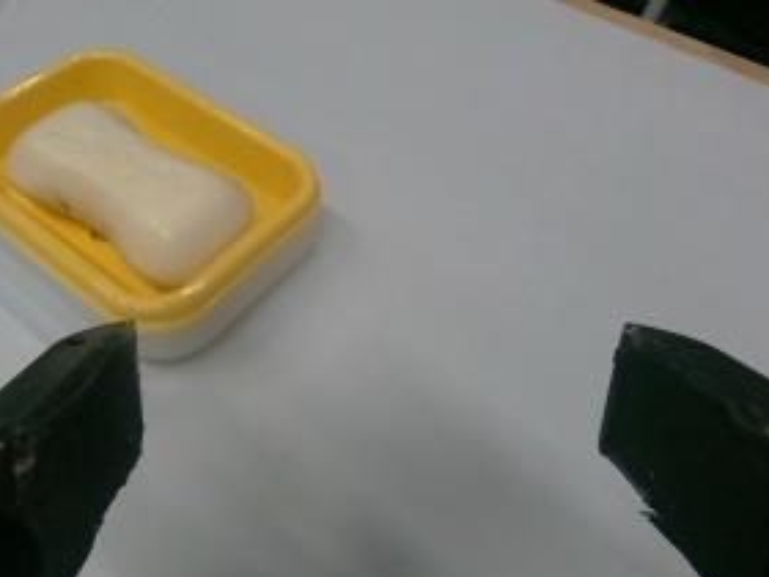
the soap bar near column 166, row 207 width (real) (cm): 3.7
the soap bar near column 166, row 207 distance from the yellow soap dish near column 182, row 314 (cm): 4.0
the yellow soap dish near column 182, row 314 distance from lens (cm): 18.5
lens-to-soap bar near column 166, row 207 distance (cm): 19.9
